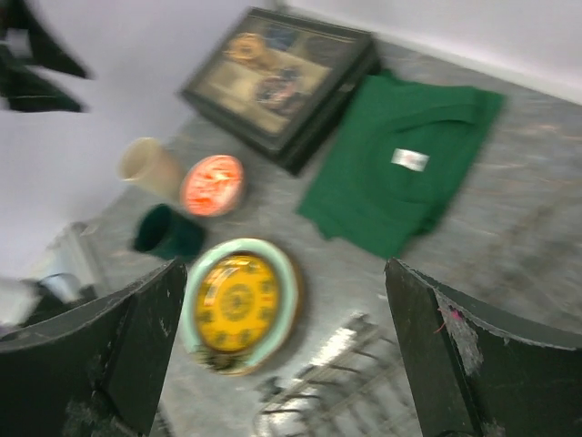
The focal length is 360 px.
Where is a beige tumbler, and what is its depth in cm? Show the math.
Position in the image: (148, 166)
Opposite edges: (124, 153), (183, 178)
Span in the image = sqrt((183 - 124)**2 + (178 - 153)**2) = 64 px
Actual span ~ 11.0 cm
Depth = focal length * actual span / span in the image = 360 * 11.0 / 64 = 61.9 cm
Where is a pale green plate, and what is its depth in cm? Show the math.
Position in the image: (261, 248)
Opposite edges: (228, 374), (253, 238)
Span in the image = sqrt((253 - 228)**2 + (374 - 238)**2) = 138 px
Actual span ~ 19.4 cm
Depth = focal length * actual span / span in the image = 360 * 19.4 / 138 = 50.6 cm
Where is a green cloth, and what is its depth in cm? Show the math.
Position in the image: (368, 200)
Opposite edges: (354, 243), (436, 86)
Span in the image = sqrt((436 - 354)**2 + (243 - 86)**2) = 177 px
Actual span ~ 26.6 cm
Depth = focal length * actual span / span in the image = 360 * 26.6 / 177 = 54.1 cm
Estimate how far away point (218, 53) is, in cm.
73.3
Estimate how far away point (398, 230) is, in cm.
45.8
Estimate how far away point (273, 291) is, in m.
0.497
